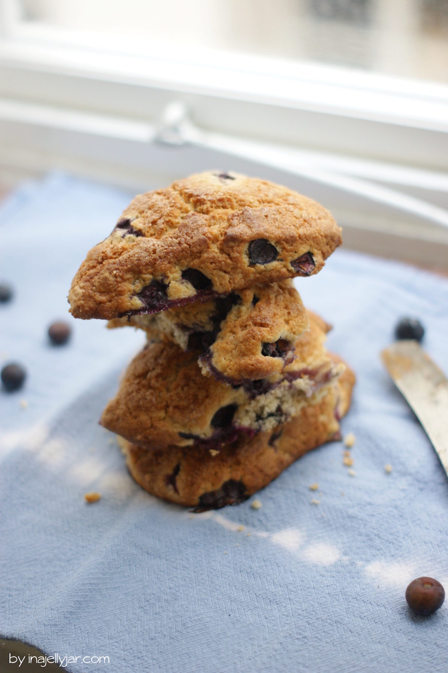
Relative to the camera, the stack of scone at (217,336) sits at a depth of 0.29 meters.
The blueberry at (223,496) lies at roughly 0.32 meters from the camera.
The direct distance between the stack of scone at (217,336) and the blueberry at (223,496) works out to 0.06 meters.
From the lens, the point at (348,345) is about 0.39 meters away.
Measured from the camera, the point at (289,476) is 0.33 meters away.
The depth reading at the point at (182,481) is 0.32 meters.
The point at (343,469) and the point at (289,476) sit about 0.02 meters from each other.
